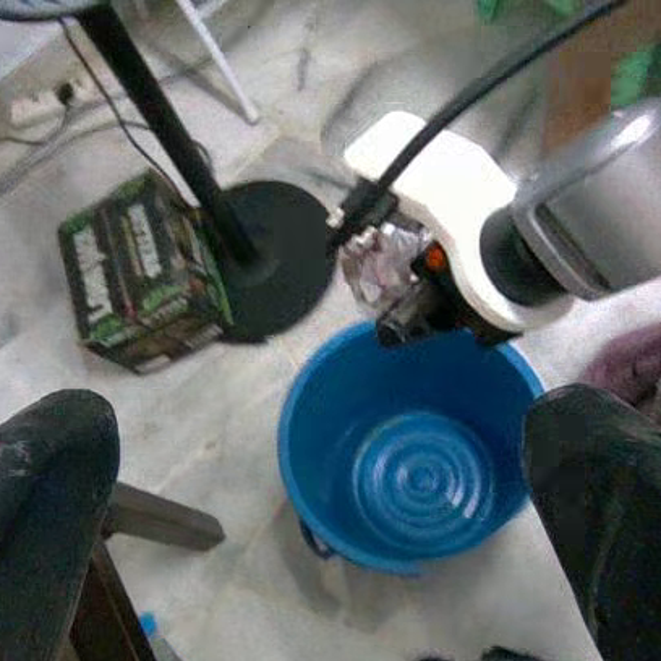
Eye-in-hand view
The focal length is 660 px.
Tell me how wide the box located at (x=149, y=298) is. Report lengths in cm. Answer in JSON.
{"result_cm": 21.7}
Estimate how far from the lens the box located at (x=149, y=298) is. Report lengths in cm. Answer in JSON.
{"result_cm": 89.3}
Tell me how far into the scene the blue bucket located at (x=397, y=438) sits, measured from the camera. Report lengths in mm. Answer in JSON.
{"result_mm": 875}
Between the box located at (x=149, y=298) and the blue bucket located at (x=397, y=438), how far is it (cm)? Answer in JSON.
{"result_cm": 38.1}
